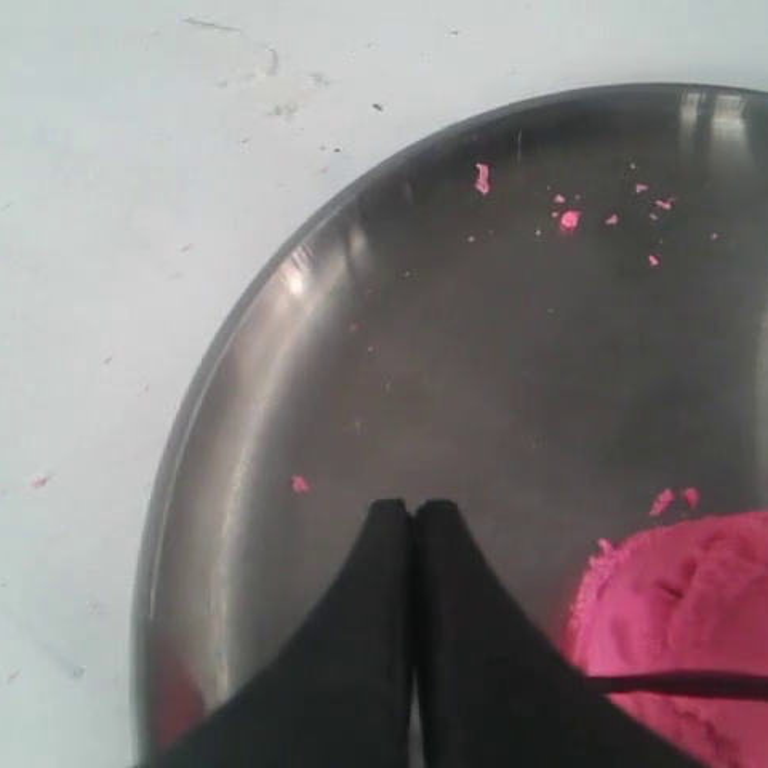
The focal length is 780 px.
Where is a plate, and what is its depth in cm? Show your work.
Position in the image: (536, 351)
Edge pixels: (442, 131), (569, 597)
Apparent size = √((569 - 442)² + (597 - 131)²) = 483 px
Real size ≈ 12.2 cm
Depth = focal length × real size / apparent size = 780 × 12.2 / 483 = 19.7 cm
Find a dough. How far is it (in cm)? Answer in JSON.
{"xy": [759, 602], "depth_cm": 13.3}
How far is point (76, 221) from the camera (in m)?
0.21
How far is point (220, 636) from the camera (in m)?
0.16
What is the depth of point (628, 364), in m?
0.20
